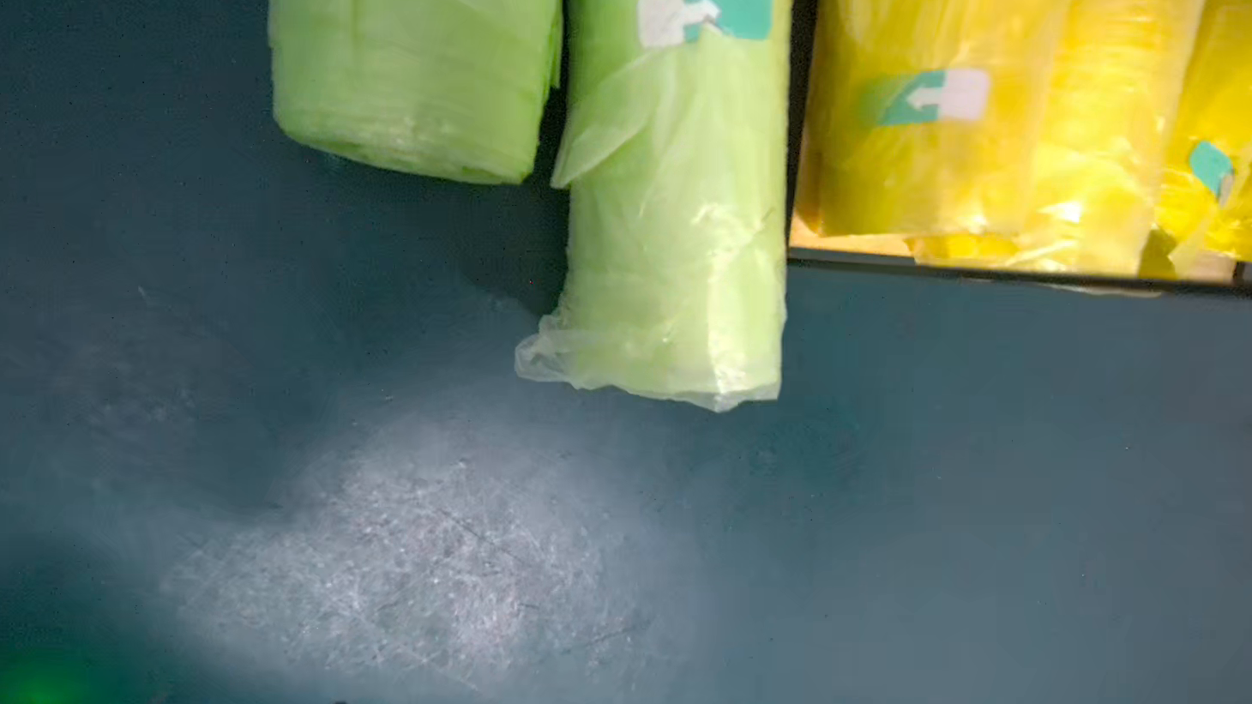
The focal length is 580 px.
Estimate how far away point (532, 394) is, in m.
0.17
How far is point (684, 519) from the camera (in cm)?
20.3
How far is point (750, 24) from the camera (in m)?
0.11
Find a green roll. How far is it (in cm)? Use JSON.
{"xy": [666, 323], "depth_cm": 12.8}
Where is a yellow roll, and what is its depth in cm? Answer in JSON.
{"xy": [941, 5], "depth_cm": 12.2}
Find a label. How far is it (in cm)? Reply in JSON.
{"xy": [729, 5], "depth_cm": 11.2}
